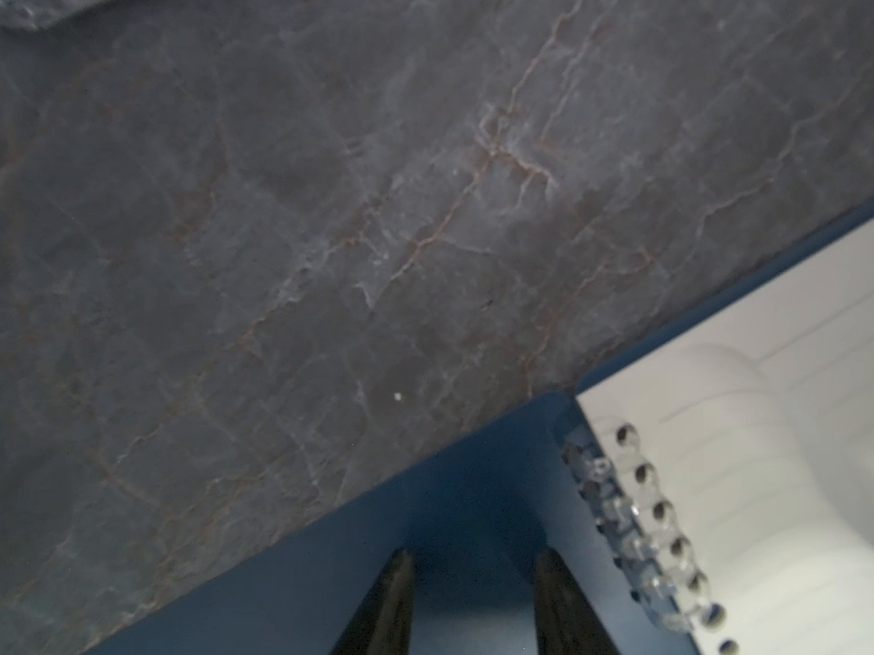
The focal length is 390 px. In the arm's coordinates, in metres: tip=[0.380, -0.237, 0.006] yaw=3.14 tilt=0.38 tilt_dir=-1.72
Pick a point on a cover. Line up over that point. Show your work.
Cover: pixel (315, 603)
Going straight down, the gripper lands at: (476, 556)
Gap right in the image ≈ -0.041 m
Gap up in the image ≈ -0.011 m
Image right, in the arm's axes = (cos(yaw), sin(yaw)) = (cos(3.14), sin(3.14)) = (-1.000, 0.002)
Image up, in the arm's axes = (-sin(yaw), cos(yaw)) = (-0.002, -1.000)
Move = gap right × image right + gap up × image up = -0.041 × (-1.000, 0.002) + (-0.011) × (-0.002, -1.000) = (0.041, 0.011) m
Goal = tip + move = (0.380, -0.237) + (0.041, 0.011) = (0.421, -0.226) m
Length of the move = √(0.041² + 0.011²) = 0.042 m
Already lined up (within 0.02 m)? 0.042 ≥ 0.02, so no
